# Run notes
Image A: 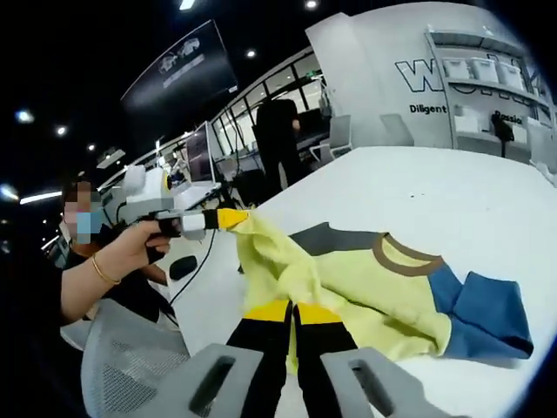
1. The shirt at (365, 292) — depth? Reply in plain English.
It's 23.8 cm away.
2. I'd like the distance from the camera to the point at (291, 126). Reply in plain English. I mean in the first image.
The camera is 167.7 cm from the point at (291, 126).
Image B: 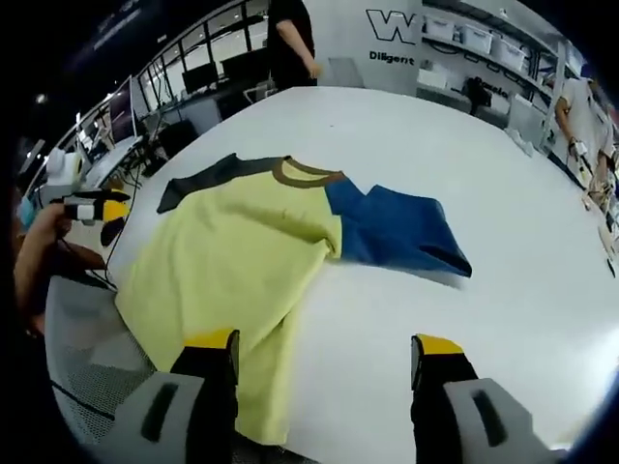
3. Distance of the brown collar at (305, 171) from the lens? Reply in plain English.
35.1 cm, roughly.
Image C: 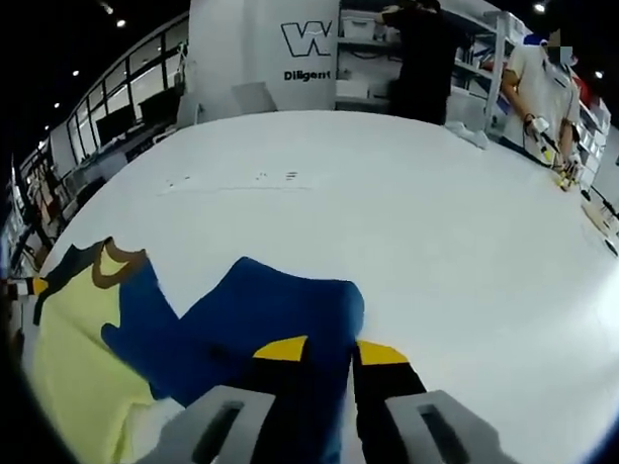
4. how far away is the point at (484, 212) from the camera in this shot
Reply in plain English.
About 22.8 cm from the camera.
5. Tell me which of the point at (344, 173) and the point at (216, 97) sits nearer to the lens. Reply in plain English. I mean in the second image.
Going with the point at (344, 173).
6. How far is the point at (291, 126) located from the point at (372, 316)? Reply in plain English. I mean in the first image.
Best guess: 181.2 cm.
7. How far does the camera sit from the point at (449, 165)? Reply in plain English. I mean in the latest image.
34.7 cm.
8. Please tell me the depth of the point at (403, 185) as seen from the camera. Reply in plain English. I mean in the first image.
Roughly 47.2 cm.
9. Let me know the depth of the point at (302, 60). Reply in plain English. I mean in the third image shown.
It's 177.2 cm away.
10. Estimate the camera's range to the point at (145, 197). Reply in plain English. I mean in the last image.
Roughly 30.9 cm.
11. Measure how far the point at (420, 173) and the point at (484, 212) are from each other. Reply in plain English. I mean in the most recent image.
My estimate is 12.4 cm.
